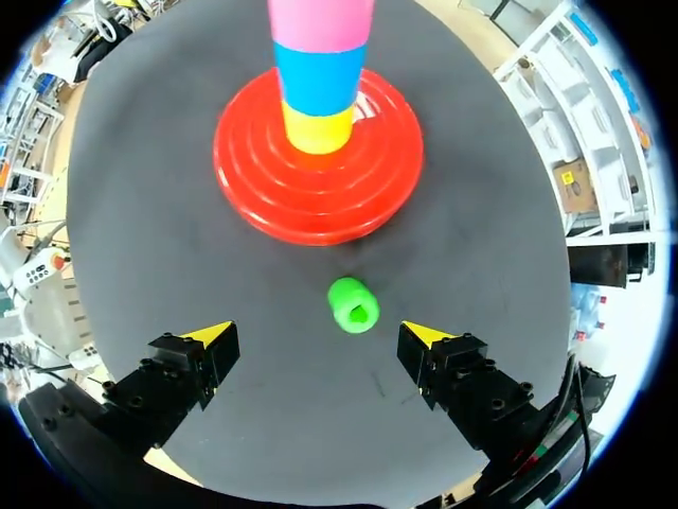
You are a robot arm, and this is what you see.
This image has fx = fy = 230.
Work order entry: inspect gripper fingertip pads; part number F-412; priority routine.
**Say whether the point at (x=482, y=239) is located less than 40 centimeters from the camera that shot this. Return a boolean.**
true

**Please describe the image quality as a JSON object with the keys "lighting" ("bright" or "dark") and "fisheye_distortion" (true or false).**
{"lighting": "bright", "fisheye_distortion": true}

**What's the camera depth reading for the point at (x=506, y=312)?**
approximately 16.9 centimeters

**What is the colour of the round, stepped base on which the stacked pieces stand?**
The round base is red.

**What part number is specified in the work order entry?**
Part number F-412

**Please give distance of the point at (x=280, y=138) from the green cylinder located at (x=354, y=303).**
approximately 12.2 centimeters

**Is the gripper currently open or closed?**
The gripper is open.

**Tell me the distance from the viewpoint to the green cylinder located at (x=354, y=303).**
approximately 11.3 centimeters

